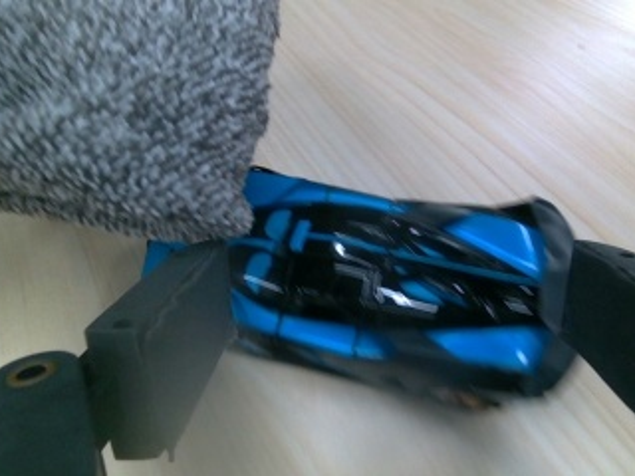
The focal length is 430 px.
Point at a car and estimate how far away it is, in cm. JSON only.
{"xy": [385, 286], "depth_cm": 13.0}
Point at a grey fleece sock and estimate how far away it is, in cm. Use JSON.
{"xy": [104, 94], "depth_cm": 7.9}
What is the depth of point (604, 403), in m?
0.14
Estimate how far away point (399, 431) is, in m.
0.14
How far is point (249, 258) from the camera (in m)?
0.14
